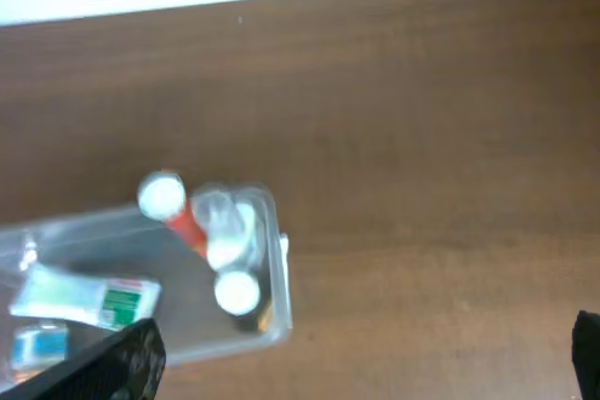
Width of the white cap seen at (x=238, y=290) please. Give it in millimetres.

32 millimetres

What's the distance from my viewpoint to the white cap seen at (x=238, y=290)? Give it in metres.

0.290 metres

